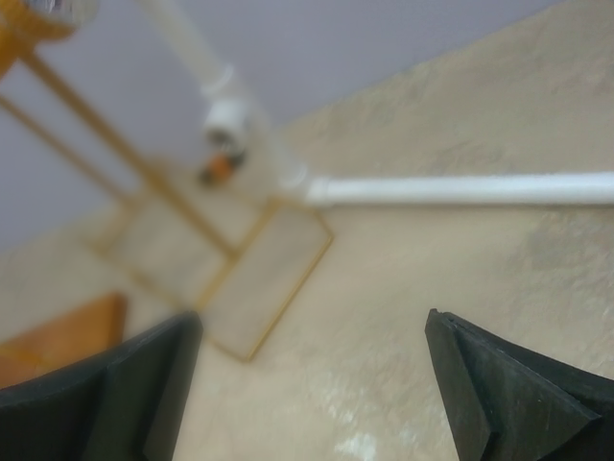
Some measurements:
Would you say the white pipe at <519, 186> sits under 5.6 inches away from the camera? no
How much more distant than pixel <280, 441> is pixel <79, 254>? By about 12.0 inches.
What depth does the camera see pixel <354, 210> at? Roughly 17.2 inches.
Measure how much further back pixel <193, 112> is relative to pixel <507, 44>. The gap is 4.0 inches.
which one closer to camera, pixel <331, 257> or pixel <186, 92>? Going with pixel <331, 257>.
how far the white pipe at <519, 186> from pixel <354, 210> Estimated: 6.3 inches.
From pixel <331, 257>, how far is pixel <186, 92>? Roughly 11.9 inches.
